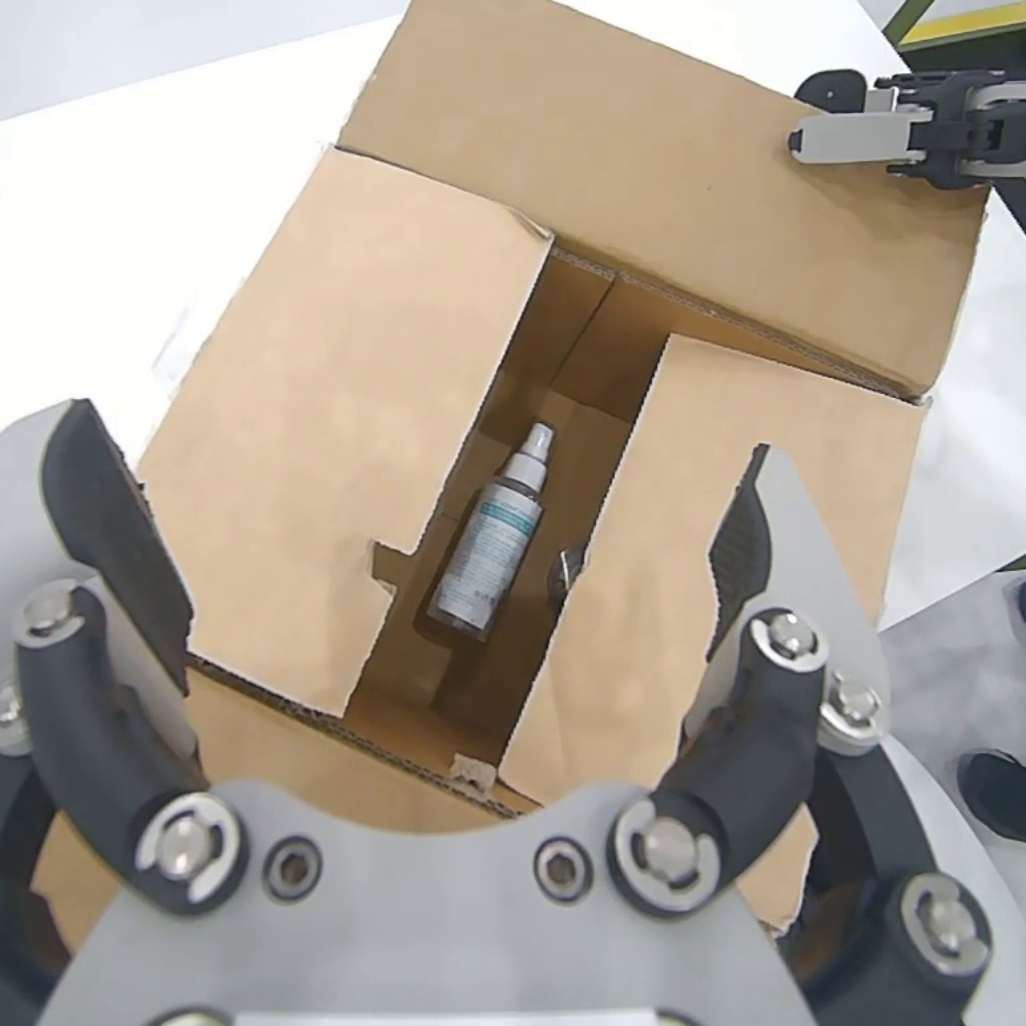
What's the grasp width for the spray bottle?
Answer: 3.8 cm
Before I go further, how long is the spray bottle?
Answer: 13.5 cm
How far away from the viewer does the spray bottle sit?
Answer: 37.2 cm
